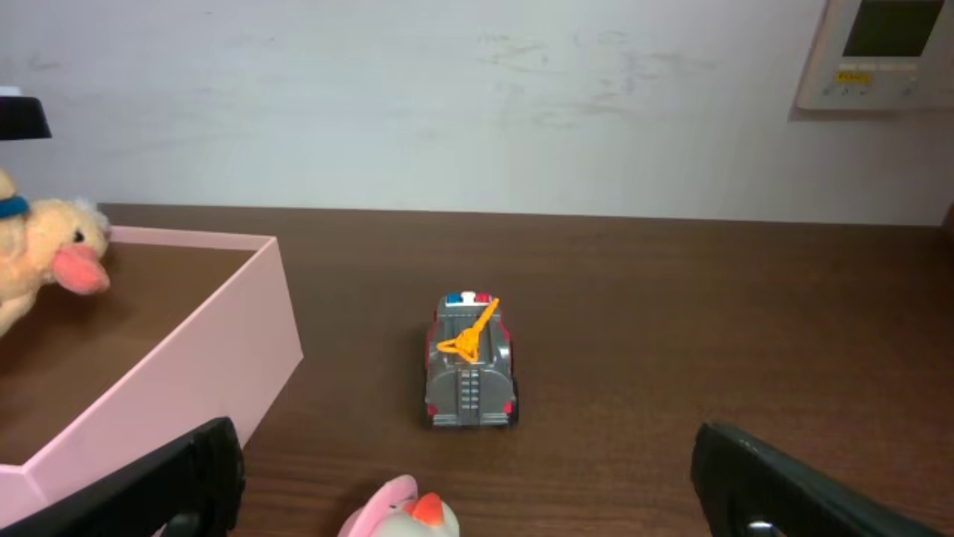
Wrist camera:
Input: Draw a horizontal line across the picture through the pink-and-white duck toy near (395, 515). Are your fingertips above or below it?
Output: above
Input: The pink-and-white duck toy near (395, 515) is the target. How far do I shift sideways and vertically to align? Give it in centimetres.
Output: 3.6 to the left; 12.6 down
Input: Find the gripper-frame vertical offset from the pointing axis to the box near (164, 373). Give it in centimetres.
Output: 6.9 down
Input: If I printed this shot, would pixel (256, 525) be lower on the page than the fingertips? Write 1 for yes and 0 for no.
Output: 1
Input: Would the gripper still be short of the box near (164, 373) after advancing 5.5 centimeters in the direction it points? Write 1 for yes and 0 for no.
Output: 1
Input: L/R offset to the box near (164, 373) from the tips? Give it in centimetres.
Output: 14.6 to the left
